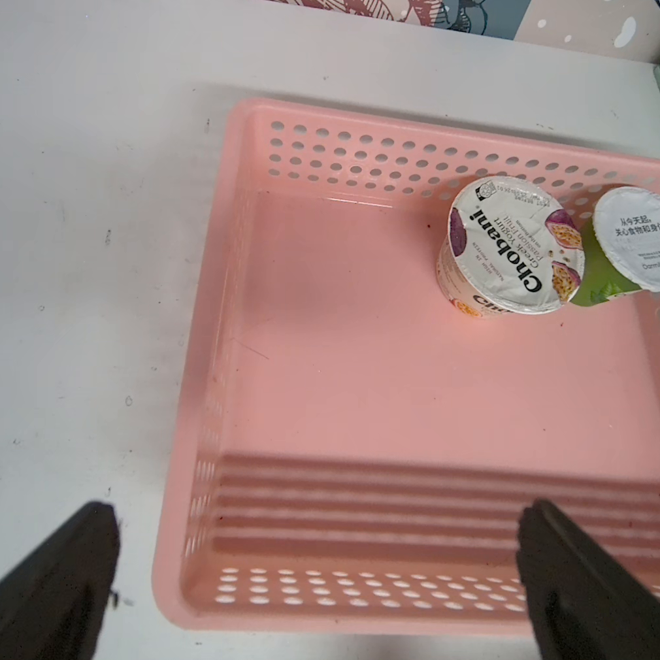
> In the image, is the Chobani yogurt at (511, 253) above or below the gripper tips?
In the image, the Chobani yogurt at (511, 253) is above the gripper tips.
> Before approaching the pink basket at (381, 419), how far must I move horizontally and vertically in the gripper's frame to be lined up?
Shift 4.1 cm right and 12.8 cm down.
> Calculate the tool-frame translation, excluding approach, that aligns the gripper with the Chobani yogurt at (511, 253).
Move 12.5 cm right and 3.4 cm down.
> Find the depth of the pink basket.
29.2 cm.
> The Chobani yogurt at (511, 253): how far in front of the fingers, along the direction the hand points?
Roughly 19.8 cm ahead of the tips.
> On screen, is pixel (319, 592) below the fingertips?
Yes.
